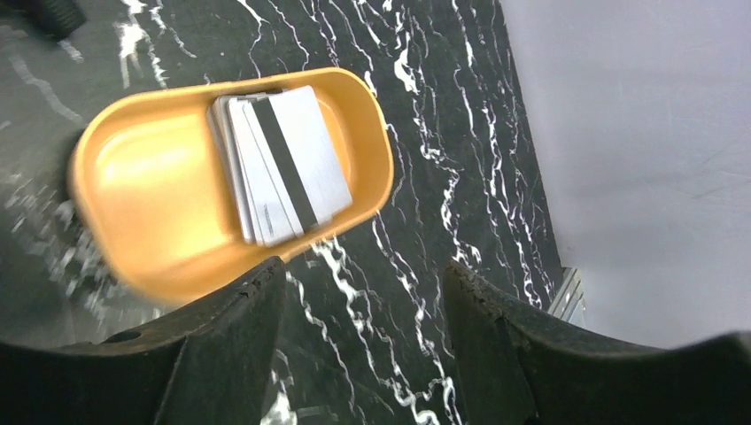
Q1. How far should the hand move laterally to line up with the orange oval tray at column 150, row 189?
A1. 11.7 centimeters left, roughly.

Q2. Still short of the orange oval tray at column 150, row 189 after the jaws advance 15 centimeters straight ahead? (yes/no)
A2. No

